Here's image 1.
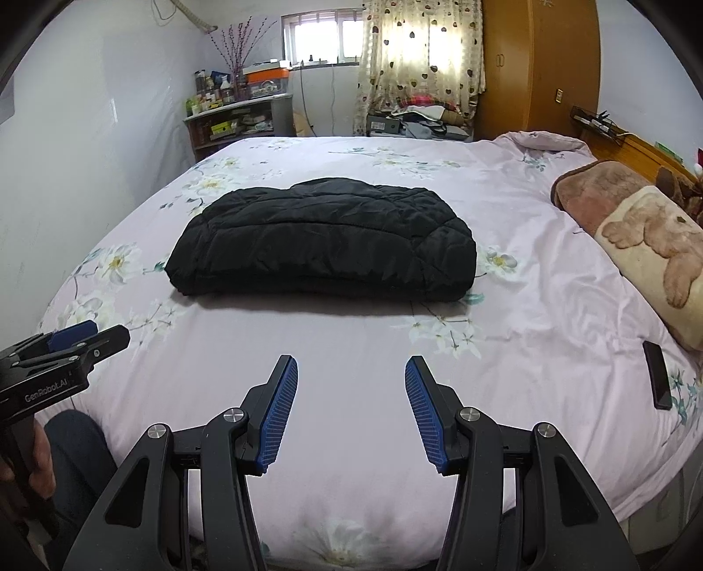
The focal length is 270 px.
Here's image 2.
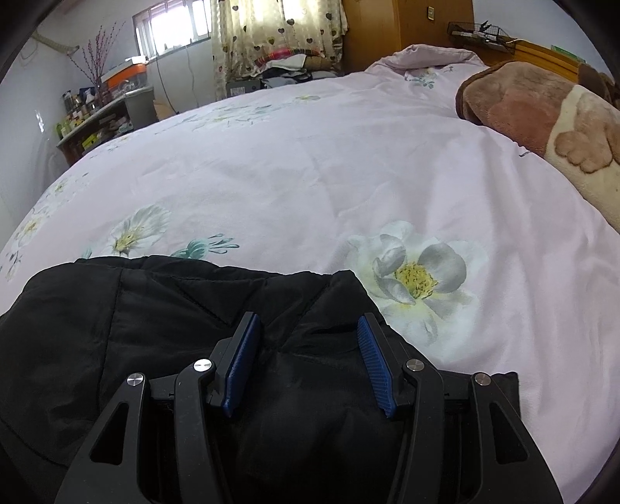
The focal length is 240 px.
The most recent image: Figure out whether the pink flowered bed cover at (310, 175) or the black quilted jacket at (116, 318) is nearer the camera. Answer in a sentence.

Comparing the black quilted jacket at (116, 318) with the pink flowered bed cover at (310, 175), the nearer to the camera is the black quilted jacket.

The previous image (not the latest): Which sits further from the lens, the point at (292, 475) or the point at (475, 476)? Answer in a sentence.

Comparing the point at (292, 475) and the point at (475, 476), the more distant object is the point at (292, 475).

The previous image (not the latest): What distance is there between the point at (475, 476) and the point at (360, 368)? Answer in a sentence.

Measured in 3D, the distance from the point at (475, 476) to the point at (360, 368) is 28.9 centimeters.

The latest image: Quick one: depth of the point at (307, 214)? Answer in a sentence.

The camera depth at the point at (307, 214) is 19.7 centimeters.

